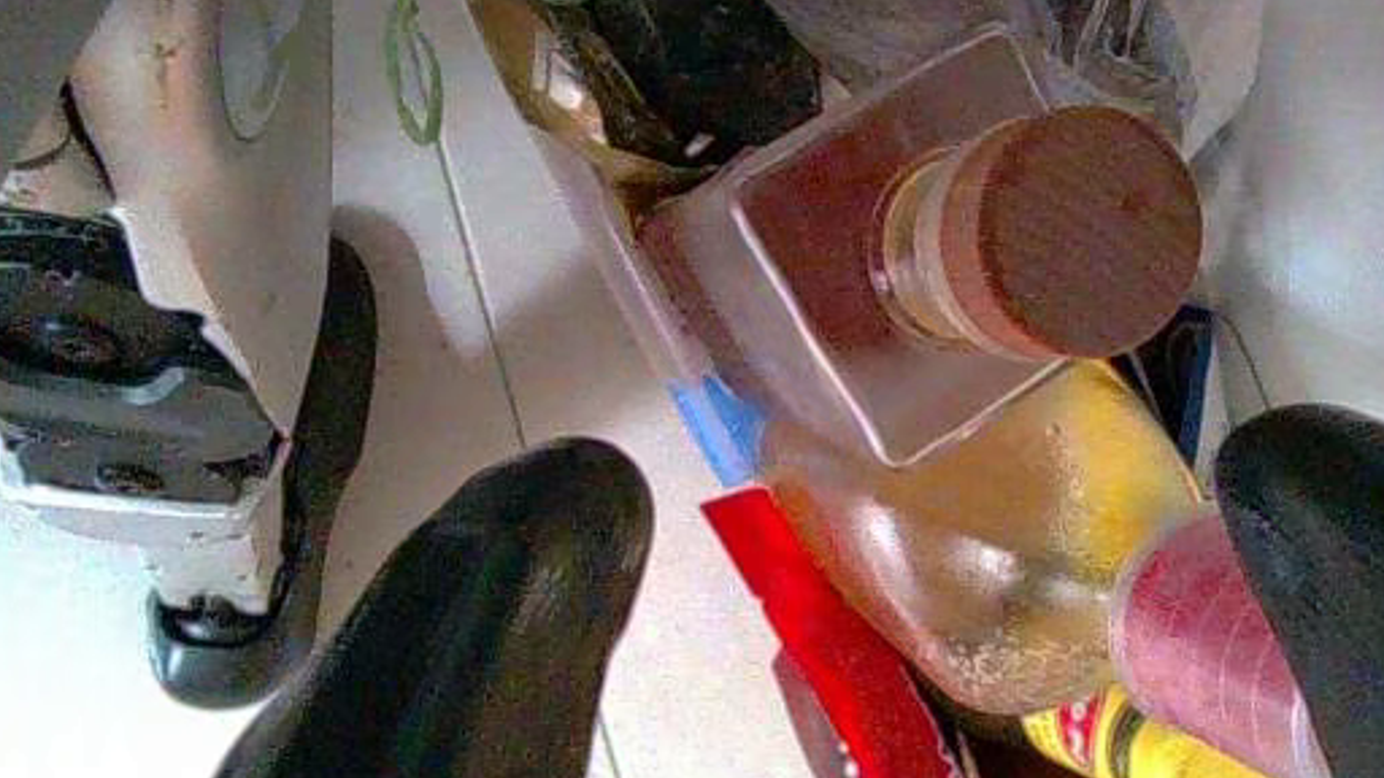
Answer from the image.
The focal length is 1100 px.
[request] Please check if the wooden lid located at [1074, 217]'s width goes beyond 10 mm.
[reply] yes
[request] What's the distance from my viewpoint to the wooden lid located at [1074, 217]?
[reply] 12.0 cm, roughly.
